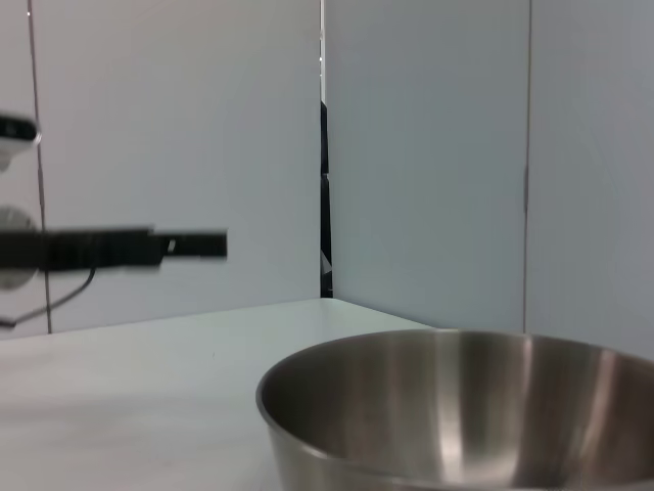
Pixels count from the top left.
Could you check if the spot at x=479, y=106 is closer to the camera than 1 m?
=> Yes.
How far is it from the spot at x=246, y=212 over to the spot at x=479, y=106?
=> 39.0 cm.
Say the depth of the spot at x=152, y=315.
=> 88.4 cm.
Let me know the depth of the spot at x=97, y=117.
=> 81.0 cm.
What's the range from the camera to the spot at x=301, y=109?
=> 96.1 cm.
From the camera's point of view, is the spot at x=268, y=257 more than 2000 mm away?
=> No.
